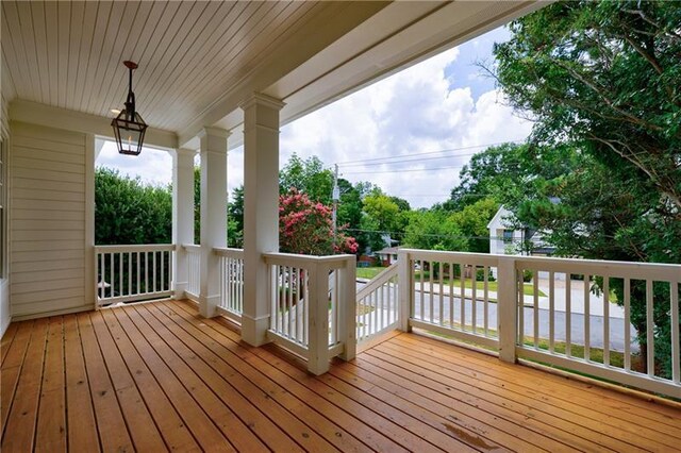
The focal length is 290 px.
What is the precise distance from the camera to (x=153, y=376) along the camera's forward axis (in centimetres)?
224

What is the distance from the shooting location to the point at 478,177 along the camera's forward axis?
31.0ft

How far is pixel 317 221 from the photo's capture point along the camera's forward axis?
6867 millimetres

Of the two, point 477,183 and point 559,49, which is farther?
point 477,183

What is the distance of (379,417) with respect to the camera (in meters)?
1.72

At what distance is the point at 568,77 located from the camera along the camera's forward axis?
3.16 meters

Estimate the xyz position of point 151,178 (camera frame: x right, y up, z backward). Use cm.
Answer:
(-446, 114, -684)

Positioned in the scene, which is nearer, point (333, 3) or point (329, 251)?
point (333, 3)

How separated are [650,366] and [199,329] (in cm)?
397

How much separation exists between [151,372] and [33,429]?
711 millimetres

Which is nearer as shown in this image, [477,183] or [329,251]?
[329,251]

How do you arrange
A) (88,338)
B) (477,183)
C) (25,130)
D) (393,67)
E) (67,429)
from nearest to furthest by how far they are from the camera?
(67,429)
(393,67)
(88,338)
(25,130)
(477,183)

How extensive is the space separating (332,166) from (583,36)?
8.61 metres

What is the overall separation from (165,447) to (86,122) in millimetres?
4471

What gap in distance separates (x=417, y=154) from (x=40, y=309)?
497 inches

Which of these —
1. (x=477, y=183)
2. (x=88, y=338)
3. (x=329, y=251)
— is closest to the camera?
(x=88, y=338)

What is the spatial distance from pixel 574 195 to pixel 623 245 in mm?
781

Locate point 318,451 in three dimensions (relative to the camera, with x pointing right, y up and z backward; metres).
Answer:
(-0.11, -1.13, -1.46)

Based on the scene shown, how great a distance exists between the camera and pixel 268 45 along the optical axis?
7.88ft

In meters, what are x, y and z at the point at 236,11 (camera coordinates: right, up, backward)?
(-0.71, 1.47, -1.98)

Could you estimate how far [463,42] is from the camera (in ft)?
6.79

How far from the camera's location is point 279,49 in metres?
2.43

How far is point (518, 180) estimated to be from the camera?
4.77 m
